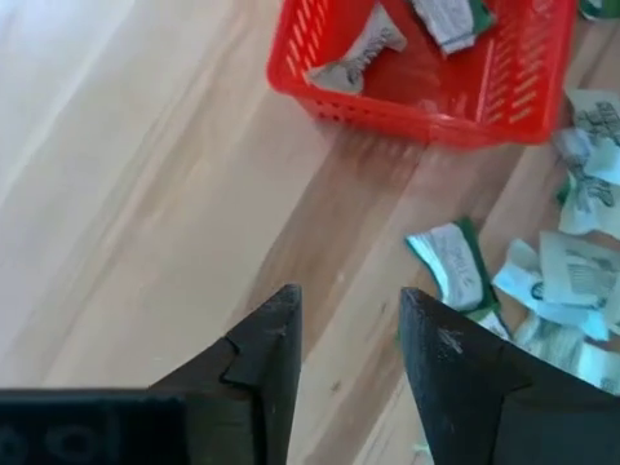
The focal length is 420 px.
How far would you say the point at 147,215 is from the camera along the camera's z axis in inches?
8.52

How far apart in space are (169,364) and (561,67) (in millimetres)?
217

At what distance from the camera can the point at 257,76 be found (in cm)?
22.4

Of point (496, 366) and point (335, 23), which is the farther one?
point (335, 23)

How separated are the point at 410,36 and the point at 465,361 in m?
0.199

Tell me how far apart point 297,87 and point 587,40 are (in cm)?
16.9

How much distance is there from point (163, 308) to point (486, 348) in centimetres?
17.4

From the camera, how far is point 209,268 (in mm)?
212

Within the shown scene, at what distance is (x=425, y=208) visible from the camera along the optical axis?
8.34 inches

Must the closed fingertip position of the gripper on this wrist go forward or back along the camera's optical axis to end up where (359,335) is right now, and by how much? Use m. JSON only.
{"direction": "forward", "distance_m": 0.096}

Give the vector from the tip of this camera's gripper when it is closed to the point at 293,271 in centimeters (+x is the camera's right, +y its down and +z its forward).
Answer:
(-2.0, 0.0, 10.1)

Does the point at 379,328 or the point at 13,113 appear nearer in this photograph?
the point at 379,328

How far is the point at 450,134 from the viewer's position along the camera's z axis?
182 mm

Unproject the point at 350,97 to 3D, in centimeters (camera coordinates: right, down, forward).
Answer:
(1.6, -5.4, 16.6)

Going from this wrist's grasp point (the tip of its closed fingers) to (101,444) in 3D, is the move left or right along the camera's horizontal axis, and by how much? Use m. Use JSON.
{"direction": "left", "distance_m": 0.031}

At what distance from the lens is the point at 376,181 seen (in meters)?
0.214

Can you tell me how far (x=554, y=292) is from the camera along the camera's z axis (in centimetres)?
18.7

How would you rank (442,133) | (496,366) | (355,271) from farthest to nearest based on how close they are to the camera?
(355,271) > (442,133) > (496,366)

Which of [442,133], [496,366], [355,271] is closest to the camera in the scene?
[496,366]

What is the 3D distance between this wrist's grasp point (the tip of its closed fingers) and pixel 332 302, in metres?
0.100

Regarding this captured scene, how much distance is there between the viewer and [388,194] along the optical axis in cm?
21.3

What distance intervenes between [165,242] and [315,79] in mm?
111

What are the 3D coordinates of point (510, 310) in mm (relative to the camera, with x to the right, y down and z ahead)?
(99, 39, 204)

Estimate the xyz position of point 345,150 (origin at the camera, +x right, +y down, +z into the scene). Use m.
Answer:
(0.018, -0.042, 0.217)

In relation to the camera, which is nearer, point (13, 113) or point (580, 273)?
point (580, 273)

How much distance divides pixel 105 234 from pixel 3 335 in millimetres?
71

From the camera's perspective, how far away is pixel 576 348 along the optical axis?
0.196m
